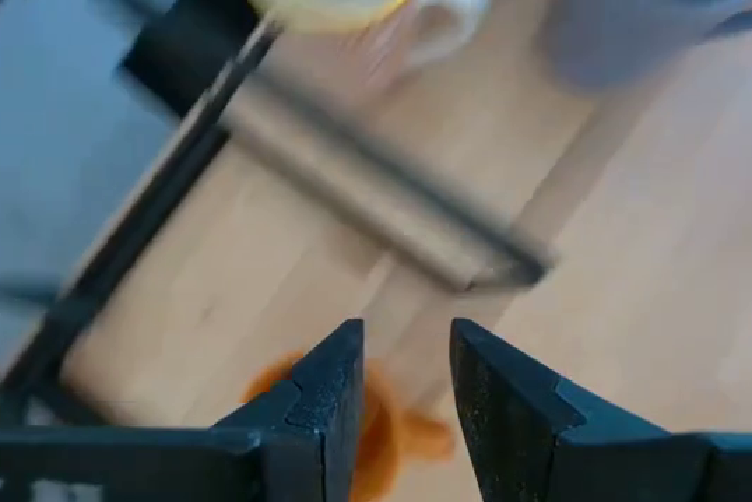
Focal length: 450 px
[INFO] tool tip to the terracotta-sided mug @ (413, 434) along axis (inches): 6.0
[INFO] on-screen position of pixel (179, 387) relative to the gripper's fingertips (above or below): below
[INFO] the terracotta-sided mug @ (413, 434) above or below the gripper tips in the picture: below
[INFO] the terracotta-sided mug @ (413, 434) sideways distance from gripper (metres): 0.023 right
